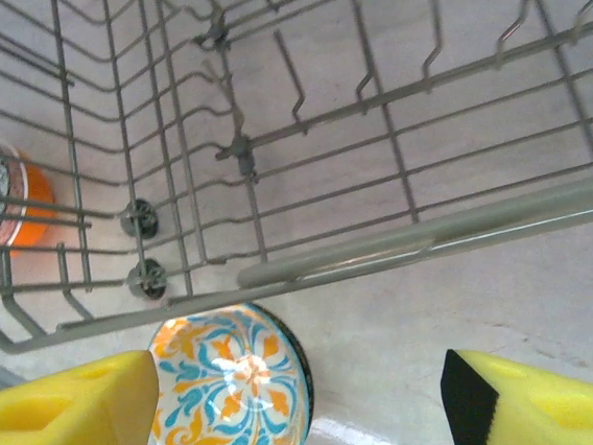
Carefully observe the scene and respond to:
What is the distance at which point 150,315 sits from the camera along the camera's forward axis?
0.176m

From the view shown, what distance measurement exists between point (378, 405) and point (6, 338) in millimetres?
230

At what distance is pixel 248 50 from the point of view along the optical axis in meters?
0.353

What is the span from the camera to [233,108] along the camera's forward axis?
1.092 ft

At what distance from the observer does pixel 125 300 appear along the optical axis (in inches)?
14.23

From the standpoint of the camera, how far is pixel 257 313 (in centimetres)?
25.4

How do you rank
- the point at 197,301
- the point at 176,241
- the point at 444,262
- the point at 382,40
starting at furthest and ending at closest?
the point at 176,241, the point at 382,40, the point at 444,262, the point at 197,301

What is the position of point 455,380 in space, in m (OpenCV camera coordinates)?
(0.034, 0.034, 0.087)

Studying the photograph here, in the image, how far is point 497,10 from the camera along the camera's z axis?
0.963ft

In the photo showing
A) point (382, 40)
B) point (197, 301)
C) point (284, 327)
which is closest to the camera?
point (197, 301)

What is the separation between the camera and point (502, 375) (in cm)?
7.7

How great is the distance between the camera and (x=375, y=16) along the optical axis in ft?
1.055

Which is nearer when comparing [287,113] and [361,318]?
[361,318]

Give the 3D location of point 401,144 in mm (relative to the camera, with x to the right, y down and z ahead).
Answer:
(78, -58, 304)

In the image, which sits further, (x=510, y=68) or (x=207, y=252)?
(x=207, y=252)

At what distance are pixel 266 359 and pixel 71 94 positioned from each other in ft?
1.086

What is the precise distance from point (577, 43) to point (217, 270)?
0.309 meters

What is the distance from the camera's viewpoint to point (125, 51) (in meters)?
0.394

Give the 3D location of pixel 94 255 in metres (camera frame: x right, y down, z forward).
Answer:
(-0.187, 0.030, 0.377)

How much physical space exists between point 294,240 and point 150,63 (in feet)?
0.658

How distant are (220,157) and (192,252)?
3.37 inches

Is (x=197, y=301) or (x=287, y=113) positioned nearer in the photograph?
(x=197, y=301)

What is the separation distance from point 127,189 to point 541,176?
33.6 centimetres
